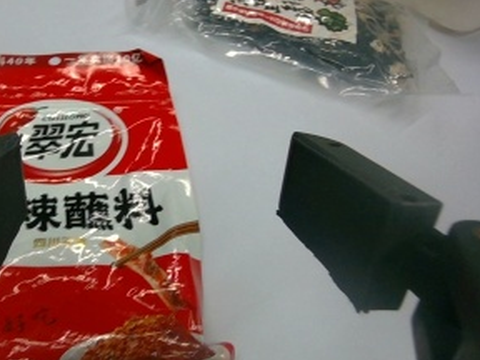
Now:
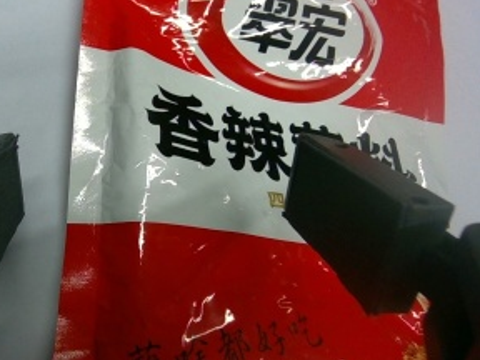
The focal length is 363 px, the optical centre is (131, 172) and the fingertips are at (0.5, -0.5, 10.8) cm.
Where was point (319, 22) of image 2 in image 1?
[79, 132]
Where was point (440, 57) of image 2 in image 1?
[176, 129]
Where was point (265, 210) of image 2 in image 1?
[29, 250]
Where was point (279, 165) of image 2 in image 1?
[49, 222]
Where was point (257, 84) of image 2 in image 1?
[39, 178]
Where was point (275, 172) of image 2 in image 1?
[45, 227]
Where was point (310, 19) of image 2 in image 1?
[73, 132]
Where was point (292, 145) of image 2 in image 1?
[63, 208]
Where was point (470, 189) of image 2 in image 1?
[224, 203]
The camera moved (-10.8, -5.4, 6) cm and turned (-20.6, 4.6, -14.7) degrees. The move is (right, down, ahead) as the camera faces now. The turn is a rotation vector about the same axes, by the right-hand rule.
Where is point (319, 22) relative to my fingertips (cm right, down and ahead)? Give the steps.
Same point in image 1: (79, 132)
Lens distortion: small
Without the rotation = (79, 132) rotated by (20.6, -4.6, 14.7) degrees = (73, -31)
Disparity in x = 73 - 319 = -246 px
Pixels from centre = 73 - 131 = -58 px
Depth = (focal length × move right - pixels from centre × move ahead) / disparity = (363 × (-10.8) - (-58) × 6) / (-246) = (-3920.4 - (-348)) / (-246) = -3572.4 / (-246) = 14.5 cm
Right of the camera = (x - centre x) × depth / focal length = (319 - 131) × 14.5 / 363 = 7.5 cm
Down from the camera = (y - centre y) × depth / focal length = (22 - 172) × 14.5 / 363 = -6.0 cm
Offset = (right, down, depth) - fingertips = (7.5, -6.0, 14.5) - (0.5, -0.5, 10.8) = (7.0, -5.5, 3.7) cm
Would closing now pinch that exact spot? no
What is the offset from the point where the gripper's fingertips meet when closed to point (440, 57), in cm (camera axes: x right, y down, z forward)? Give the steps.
Same point in image 1: (176, 129)
Lens distortion: small
Without the rotation = (176, 129) rotated by (20.6, -4.6, 14.7) degrees = (178, -2)
Disparity in x = 178 - 440 = -262 px
Pixels from centre = 178 - 131 = 47 px
Depth = (focal length × move right - pixels from centre × move ahead) / disparity = (363 × (-10.8) - 47 × 6) / (-262) = (-3920.4 - 282) / (-262) = -4202.4 / (-262) = 16.0 cm
Right of the camera ≈ 13.8 cm
Down from the camera ≈ -5.1 cm
Offset = (right, down, depth) - fingertips = (13.8, -5.1, 16.0) - (0.5, -0.5, 10.8) = (13.3, -4.6, 5.2) cm
Would closing now pinch that exact spot? no
